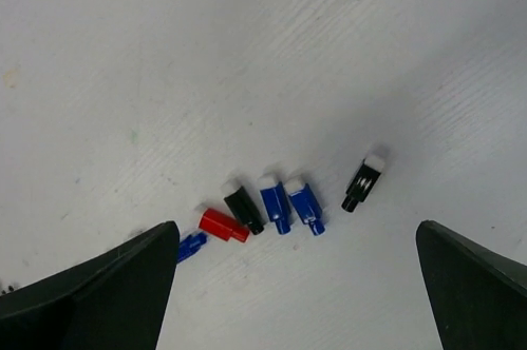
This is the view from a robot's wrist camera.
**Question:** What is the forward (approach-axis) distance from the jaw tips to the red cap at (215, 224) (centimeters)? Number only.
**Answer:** 6.3

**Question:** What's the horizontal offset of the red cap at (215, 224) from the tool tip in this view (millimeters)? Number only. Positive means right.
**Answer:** -56

